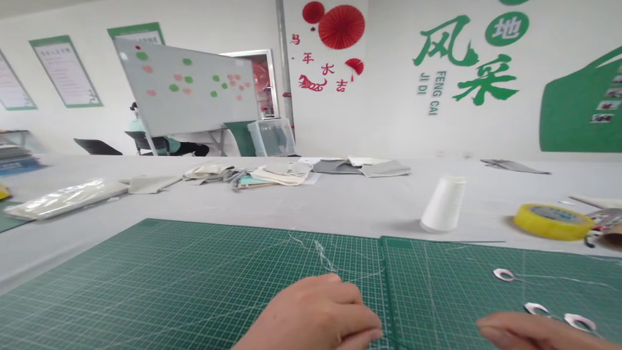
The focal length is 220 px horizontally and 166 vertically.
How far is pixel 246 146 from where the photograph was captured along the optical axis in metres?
2.712

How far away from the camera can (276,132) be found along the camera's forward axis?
2.790 m

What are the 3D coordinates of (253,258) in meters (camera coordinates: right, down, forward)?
(-0.111, 0.215, 0.421)

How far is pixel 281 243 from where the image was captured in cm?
46.8

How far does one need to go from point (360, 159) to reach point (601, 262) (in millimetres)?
753

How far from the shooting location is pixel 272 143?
2.786 metres

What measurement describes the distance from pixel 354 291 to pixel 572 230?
1.866 feet

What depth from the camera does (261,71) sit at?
122.88 inches

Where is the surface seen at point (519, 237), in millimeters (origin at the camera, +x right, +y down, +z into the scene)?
(455, 179, 474)

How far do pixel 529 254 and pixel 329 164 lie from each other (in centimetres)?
73.5

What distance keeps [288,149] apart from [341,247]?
2582 mm

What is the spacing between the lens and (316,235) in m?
0.486

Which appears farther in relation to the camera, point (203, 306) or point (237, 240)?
point (237, 240)

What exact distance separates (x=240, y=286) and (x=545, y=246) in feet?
1.977

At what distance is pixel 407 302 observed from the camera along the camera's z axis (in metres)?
0.317

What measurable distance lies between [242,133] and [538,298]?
2.732 meters

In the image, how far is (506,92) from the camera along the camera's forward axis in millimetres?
2601

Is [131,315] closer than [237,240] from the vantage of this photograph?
Yes

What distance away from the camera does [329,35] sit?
222.9cm

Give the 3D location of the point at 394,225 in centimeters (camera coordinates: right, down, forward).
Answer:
(20.3, 16.3, 52.7)
